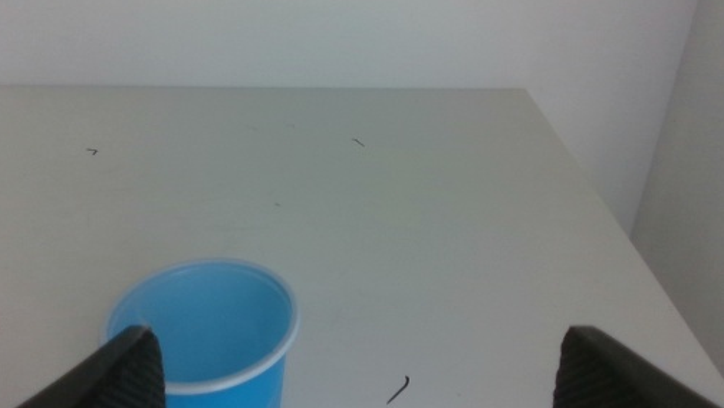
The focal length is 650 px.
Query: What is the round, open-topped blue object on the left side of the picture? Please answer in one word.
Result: Cup
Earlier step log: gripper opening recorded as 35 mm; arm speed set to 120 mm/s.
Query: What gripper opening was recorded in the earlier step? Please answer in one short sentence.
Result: The recorded gripper opening was 35 mm.
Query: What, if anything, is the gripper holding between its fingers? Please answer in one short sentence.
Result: The gripper is not holding anything between its fingers.
Query: Depth-wise, which is further back, the cup at pixel (211,334) or pixel (145,46)?
Result: Pixel (145,46)
Query: How far does the camera sit from pixel (7,323)?
Result: 33.5cm
Query: In the actual world, the cup at pixel (211,334) is how far from pixel (333,148)?
Result: 26.7cm
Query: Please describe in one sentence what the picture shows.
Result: The picture shows a blue cup on a pale, flat surface with a few small dark marks, with two dark gripper fingers at the lower edge and light-coloured walls behind and to the right.
